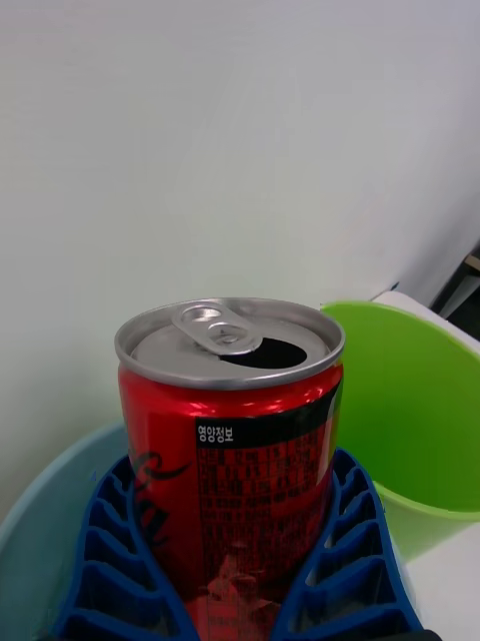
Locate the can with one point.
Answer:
[231, 450]

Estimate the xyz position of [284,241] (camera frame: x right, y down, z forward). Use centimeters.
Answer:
(4.3, -7.5, 36.6)

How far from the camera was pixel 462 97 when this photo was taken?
0.46 metres

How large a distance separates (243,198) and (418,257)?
2.011 feet

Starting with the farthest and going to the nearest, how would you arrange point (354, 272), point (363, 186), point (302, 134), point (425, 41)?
point (354, 272), point (363, 186), point (425, 41), point (302, 134)

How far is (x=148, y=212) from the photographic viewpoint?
0.765ft

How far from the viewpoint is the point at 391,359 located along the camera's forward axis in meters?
0.33

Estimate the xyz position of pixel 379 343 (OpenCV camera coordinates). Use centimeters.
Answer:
(11.7, 1.7, 32.5)

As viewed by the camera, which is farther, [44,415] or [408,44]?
[408,44]

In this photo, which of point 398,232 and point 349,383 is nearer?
point 349,383

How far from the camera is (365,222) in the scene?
0.48 meters

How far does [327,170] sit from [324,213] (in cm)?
5.2

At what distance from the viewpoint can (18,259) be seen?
193 mm

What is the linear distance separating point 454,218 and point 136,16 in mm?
809

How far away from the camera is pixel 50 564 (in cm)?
17.9

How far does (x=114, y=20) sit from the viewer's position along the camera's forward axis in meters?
0.16

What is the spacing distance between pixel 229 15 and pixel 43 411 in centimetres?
26.2

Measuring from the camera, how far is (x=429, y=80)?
377 millimetres
